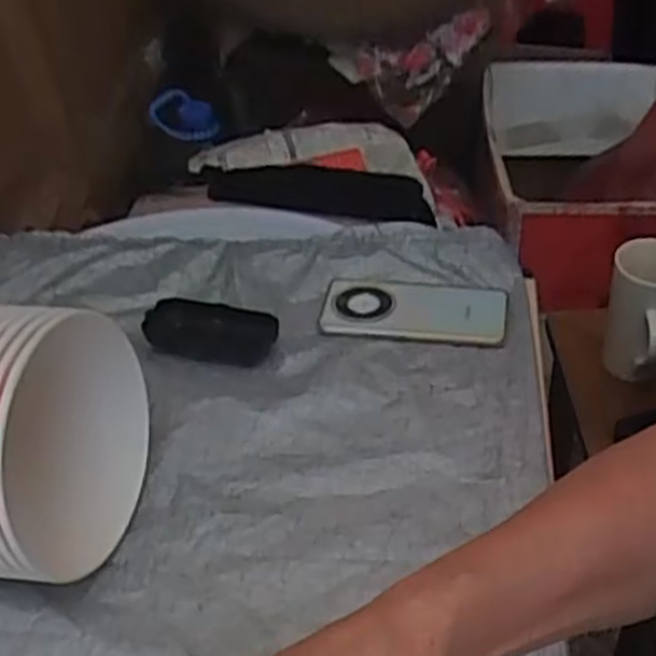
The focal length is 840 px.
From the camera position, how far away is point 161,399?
0.664m

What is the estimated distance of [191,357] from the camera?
71.6cm

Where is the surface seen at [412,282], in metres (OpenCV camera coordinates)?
(0.079, -0.042, 0.788)

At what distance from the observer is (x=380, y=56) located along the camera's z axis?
4.671ft

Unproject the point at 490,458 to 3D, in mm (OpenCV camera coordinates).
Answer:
(120, 96, 609)

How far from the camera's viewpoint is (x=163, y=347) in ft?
2.368

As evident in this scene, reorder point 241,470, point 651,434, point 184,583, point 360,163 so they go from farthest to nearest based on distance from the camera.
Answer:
point 360,163 → point 241,470 → point 184,583 → point 651,434

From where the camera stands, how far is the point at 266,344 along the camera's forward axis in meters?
0.708

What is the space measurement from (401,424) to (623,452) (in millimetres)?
272

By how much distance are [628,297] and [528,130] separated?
1.021m

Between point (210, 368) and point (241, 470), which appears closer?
point (241, 470)

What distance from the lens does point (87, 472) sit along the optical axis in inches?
25.85

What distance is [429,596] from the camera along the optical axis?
285mm

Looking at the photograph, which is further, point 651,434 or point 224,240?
point 224,240

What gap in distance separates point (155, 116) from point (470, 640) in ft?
3.993

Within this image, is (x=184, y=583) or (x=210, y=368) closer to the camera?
(x=184, y=583)

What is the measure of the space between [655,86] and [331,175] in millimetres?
1202

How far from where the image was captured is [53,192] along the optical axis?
4.329 ft

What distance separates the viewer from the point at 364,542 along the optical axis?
55.7 centimetres

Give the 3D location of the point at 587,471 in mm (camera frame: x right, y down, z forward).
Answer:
(119, 65, 372)

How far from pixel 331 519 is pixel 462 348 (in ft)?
0.701

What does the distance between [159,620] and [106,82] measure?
3.352 ft

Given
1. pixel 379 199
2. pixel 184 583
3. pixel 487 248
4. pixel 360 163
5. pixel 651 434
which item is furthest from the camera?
pixel 360 163
